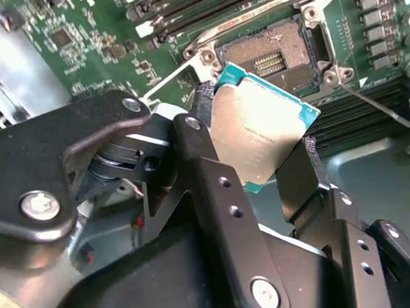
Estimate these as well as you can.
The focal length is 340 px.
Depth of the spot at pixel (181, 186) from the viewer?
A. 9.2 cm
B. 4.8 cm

A

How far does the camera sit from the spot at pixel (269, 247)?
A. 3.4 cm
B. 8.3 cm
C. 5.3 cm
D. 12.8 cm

B

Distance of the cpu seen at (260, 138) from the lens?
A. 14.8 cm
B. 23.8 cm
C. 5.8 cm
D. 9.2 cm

A

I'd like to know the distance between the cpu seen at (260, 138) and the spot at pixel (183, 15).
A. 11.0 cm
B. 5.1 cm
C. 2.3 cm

A

